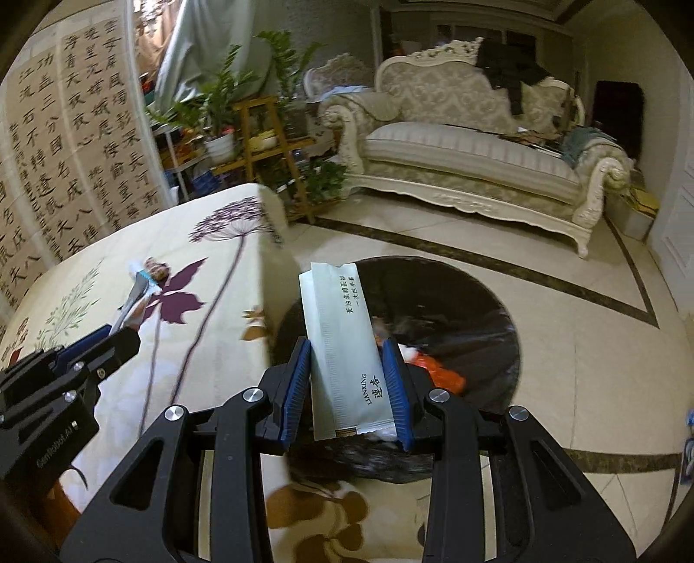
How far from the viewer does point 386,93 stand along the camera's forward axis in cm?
171.6

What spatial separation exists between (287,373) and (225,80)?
4.613ft

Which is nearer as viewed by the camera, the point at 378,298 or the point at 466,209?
the point at 378,298

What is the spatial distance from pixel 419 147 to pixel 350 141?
43.8cm

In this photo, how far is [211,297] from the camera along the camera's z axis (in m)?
0.23

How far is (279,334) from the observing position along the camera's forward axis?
11.34 inches

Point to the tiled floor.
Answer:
(585,347)

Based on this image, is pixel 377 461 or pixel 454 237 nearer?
pixel 377 461

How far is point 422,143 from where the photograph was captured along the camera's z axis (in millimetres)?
1274

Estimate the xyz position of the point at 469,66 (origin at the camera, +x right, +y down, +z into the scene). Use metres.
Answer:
(0.888, -1.553, 1.328)

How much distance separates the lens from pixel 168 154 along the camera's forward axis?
1072 millimetres

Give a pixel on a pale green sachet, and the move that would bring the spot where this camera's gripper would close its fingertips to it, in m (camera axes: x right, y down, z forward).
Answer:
(347, 347), offset (-0.001, -0.007, -0.014)

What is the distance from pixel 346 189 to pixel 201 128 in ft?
3.21

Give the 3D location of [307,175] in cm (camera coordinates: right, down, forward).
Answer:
(-23.6, -60.6, 146.1)

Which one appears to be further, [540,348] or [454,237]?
[454,237]

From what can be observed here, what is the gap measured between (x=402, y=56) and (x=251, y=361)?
7.919 ft

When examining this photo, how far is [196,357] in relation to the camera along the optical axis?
184 millimetres

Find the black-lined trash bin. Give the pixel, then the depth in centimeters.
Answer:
(468, 303), 33.3 centimeters

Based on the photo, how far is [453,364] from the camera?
0.30 meters

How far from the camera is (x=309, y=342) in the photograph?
4.54 inches
